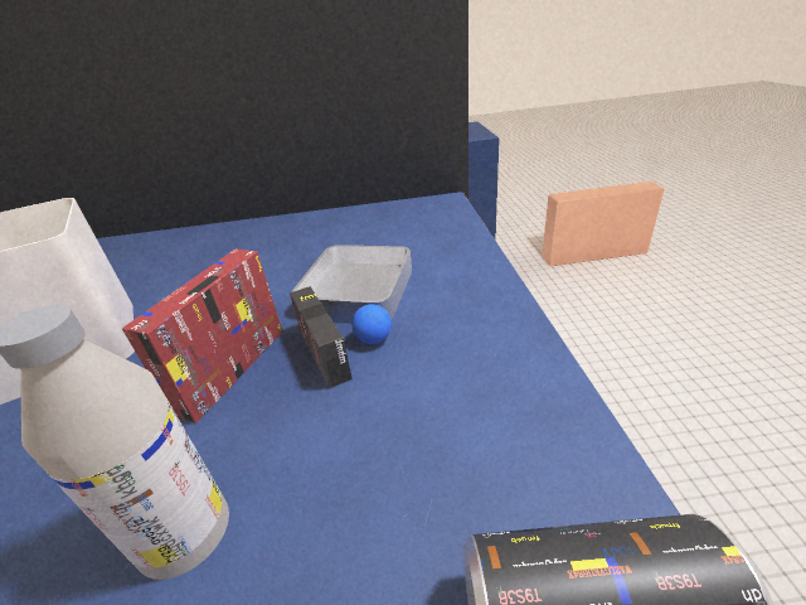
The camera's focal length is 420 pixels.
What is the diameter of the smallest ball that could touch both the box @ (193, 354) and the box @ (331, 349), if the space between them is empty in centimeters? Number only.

2

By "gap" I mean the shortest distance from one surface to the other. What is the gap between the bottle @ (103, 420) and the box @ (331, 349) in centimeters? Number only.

12

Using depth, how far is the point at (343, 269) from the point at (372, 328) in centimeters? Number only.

17

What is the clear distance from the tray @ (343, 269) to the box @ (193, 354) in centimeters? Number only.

3

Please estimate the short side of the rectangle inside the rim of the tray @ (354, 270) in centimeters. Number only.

11

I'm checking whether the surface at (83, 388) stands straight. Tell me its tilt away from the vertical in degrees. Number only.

26

